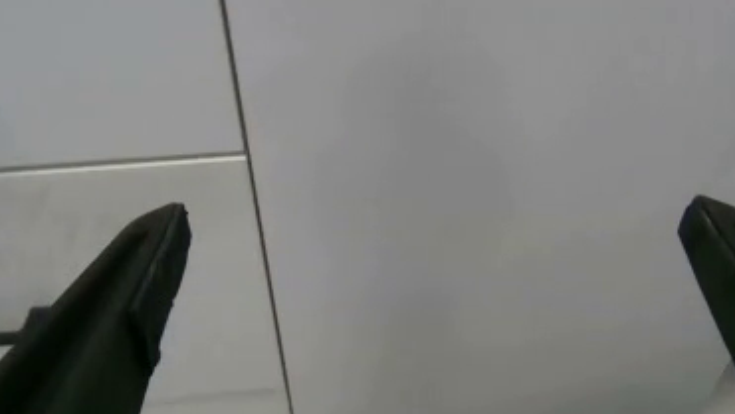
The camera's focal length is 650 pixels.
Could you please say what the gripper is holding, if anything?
The gripper does not appear to be holding anything.
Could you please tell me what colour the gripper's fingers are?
The gripper's fingers are black.
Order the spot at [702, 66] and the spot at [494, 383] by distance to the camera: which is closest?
The spot at [702, 66]
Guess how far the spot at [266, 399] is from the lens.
19.9 inches
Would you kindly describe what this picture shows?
The picture shows a close view of plain, pale grey-white flat panels separated by thin dark seams, with parts of two dark gripper fingers at the left and right edges.
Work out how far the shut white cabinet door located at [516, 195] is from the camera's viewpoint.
15.9 inches
